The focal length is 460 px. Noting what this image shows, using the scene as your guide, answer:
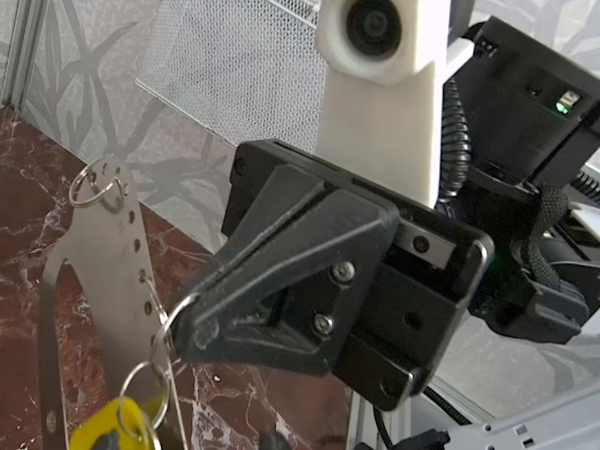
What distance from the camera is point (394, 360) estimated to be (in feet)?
0.603

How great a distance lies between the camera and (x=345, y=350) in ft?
0.626

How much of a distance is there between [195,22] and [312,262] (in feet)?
1.852

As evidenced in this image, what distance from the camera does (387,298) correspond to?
0.185 metres

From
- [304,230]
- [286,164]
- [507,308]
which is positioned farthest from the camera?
[507,308]

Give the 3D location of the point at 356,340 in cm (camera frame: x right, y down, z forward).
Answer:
(1.9, 4.0, 18.8)

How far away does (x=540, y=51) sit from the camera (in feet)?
0.730

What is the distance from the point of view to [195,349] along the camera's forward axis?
0.133m

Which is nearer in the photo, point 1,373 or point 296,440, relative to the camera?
point 1,373

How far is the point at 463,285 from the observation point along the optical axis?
180 mm

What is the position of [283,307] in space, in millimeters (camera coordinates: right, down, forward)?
(-8, 29, 180)

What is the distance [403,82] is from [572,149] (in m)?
0.112

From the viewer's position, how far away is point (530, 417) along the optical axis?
468mm

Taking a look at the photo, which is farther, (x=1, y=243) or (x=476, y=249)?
(x=1, y=243)

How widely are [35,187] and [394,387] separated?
619mm

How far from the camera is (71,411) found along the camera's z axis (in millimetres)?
447

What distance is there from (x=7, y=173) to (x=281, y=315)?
2.009ft
